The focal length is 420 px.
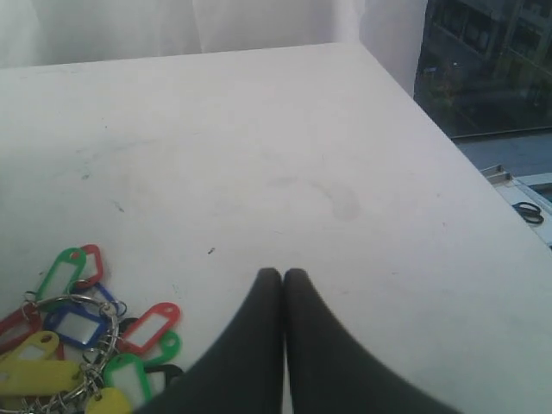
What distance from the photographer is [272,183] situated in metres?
0.41

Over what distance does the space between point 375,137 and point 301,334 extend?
0.41 meters

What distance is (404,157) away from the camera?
44.3 centimetres

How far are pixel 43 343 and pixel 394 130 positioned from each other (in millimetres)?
390

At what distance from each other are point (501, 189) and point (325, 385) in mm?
1430

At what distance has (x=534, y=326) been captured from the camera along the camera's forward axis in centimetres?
28.3

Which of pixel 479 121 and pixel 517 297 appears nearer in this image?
pixel 517 297

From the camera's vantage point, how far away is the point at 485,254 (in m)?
0.34

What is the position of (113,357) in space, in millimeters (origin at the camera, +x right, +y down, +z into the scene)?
(-100, 104, 265)

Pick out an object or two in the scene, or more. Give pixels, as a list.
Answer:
- window (488, 60)

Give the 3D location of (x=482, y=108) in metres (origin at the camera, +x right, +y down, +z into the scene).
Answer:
(0.901, -0.352, 1.864)

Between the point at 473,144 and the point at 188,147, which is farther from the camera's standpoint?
the point at 473,144

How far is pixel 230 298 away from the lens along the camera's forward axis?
0.31 m

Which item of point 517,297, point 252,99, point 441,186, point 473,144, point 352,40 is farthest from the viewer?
point 473,144

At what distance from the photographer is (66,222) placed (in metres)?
0.37

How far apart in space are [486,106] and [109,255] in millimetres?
1901

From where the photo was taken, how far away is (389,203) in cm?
38.6

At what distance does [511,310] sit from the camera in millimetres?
294
